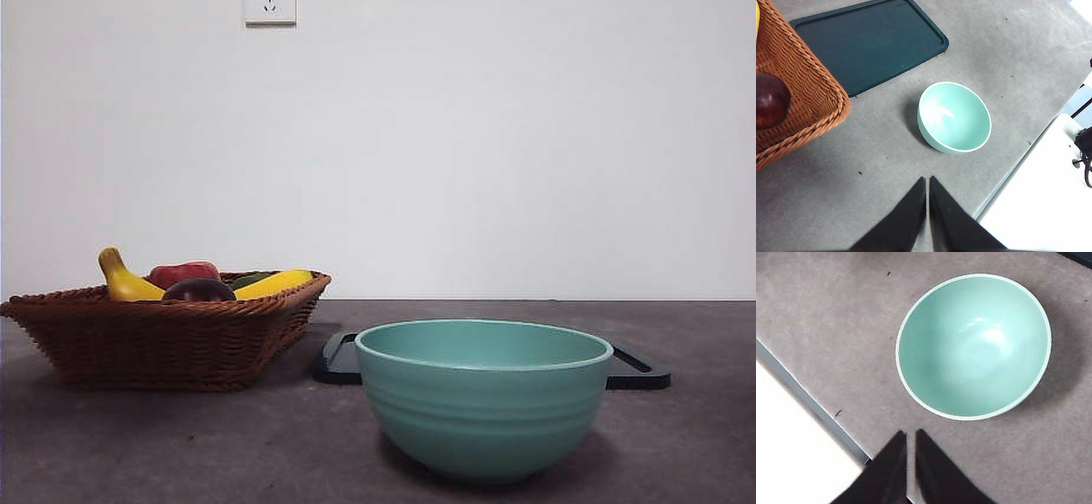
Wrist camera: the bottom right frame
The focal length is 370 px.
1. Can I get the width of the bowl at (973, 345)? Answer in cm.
12.4 centimetres
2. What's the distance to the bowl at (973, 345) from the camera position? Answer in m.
0.342 metres
